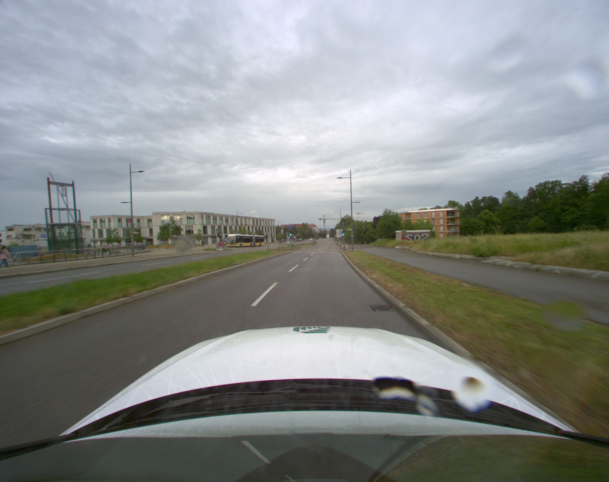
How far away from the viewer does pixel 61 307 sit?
4.68 m

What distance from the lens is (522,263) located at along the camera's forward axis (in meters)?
9.08

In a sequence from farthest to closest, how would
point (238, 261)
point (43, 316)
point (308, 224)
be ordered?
point (308, 224), point (238, 261), point (43, 316)

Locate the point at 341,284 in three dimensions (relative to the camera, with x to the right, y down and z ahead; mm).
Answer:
(1126, 1511, 7795)

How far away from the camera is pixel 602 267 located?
263 inches

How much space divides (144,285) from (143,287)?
0.23 meters

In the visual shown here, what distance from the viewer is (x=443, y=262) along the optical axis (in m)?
12.0

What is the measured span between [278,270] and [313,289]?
508 cm

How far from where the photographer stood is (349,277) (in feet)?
29.8

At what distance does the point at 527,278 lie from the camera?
6789mm

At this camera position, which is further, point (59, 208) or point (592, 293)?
point (59, 208)

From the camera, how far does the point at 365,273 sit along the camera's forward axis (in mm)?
9417

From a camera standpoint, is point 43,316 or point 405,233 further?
point 405,233

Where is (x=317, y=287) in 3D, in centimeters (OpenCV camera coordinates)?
(27, 150, 721)

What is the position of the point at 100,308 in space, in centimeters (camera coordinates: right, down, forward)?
(-457, 150, 500)

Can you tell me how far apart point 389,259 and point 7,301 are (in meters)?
15.4

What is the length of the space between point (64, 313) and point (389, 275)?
9.06m

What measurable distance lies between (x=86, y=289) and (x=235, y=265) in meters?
6.86

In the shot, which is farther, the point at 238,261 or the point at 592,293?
the point at 238,261

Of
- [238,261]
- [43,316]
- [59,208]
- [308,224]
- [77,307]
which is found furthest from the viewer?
[308,224]

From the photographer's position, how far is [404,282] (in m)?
7.31

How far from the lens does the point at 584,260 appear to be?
720 centimetres

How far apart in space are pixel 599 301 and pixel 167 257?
27.2 metres
